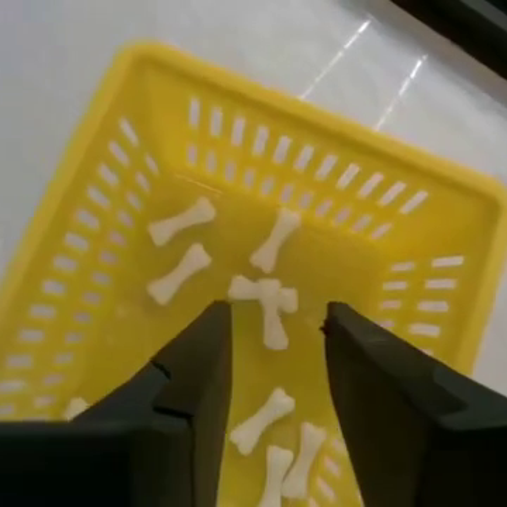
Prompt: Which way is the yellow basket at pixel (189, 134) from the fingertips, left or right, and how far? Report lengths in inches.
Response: 1.1 in to the left.

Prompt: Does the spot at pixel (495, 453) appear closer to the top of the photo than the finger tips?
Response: No.

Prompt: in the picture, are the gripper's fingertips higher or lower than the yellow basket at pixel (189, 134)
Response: Lower.

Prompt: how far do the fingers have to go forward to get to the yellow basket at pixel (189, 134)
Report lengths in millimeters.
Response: 53 mm.

